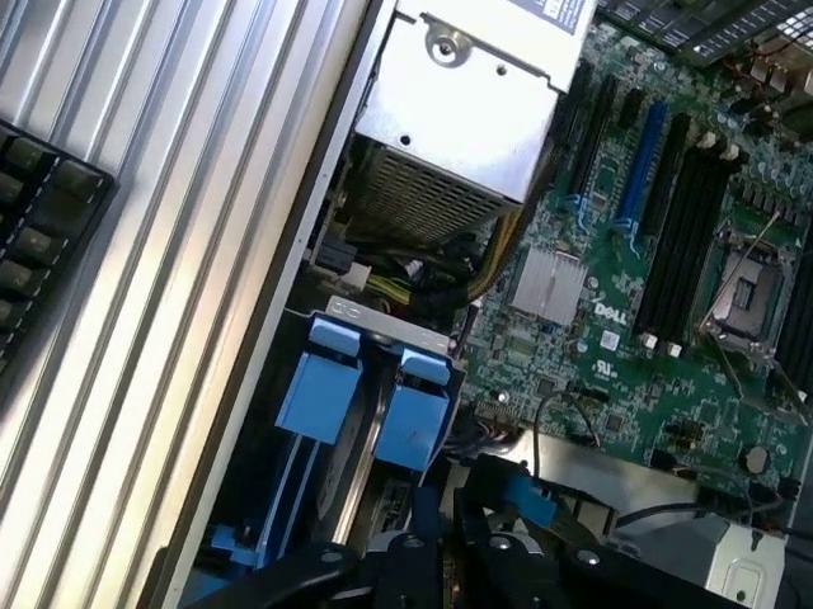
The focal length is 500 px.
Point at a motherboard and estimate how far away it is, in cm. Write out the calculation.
Pixel: (659, 254)
Edges: (616, 457), (744, 94)
Span in the image = sqrt((744 - 616)**2 + (457 - 94)**2) = 385 px
Real span ~ 27.6 cm
Depth = focal length * real span / span in the image = 500 * 27.6 / 385 = 35.8 cm
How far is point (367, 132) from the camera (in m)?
0.158
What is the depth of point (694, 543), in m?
0.278
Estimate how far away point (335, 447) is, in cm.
19.4
